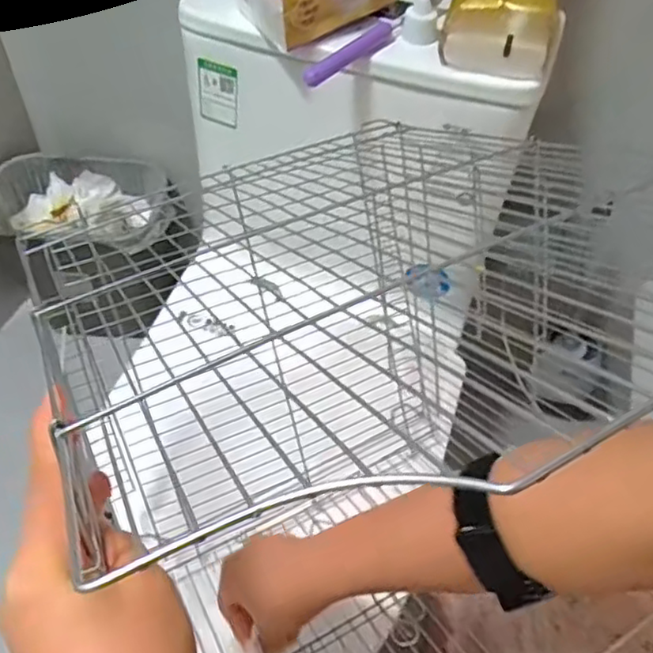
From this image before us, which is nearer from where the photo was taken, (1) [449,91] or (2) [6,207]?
(1) [449,91]

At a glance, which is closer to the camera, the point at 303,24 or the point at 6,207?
the point at 303,24

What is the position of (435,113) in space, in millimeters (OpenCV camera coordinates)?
(104, -202, 591)

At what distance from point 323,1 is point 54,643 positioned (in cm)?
52.4

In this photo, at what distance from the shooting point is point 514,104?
55.8 centimetres

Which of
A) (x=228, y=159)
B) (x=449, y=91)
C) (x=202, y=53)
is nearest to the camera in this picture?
(x=449, y=91)

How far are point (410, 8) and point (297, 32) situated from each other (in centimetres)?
10.8

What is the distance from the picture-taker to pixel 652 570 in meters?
0.265

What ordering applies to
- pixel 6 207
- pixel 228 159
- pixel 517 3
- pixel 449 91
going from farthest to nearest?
pixel 6 207 > pixel 228 159 > pixel 449 91 > pixel 517 3

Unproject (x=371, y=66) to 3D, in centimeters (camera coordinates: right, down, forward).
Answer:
(4.2, -23.9, 57.4)

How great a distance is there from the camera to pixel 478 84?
0.557 meters

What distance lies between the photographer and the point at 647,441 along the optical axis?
0.292 metres

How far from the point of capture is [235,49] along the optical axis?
615mm

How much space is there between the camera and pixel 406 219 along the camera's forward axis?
0.584m

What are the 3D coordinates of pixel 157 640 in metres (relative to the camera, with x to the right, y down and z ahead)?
(-0.057, 0.107, 0.213)

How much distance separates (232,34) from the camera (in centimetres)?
60.6

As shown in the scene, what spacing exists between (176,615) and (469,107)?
1.638ft

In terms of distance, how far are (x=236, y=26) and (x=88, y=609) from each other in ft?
1.799

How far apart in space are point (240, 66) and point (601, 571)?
0.548 metres

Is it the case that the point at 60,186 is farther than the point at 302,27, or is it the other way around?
the point at 60,186

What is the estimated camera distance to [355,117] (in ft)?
2.039

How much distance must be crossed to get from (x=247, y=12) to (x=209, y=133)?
14.8 centimetres

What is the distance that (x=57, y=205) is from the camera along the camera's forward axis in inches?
43.29
